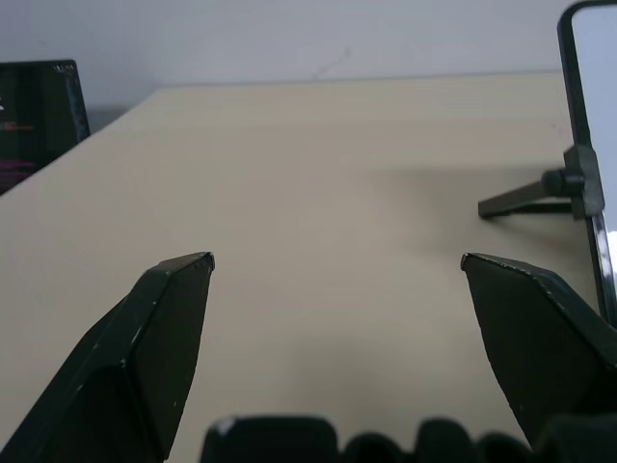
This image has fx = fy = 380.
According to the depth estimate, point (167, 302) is 7.1 centimetres from the camera.
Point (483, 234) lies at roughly 23.6 centimetres from the camera.
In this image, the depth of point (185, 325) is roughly 8.1 centimetres.
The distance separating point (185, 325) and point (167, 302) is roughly 1.2 centimetres.
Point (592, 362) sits 6.0 centimetres from the camera.
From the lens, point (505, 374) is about 8.2 centimetres away.
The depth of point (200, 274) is 9.2 centimetres.
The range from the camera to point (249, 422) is 5.2 centimetres.
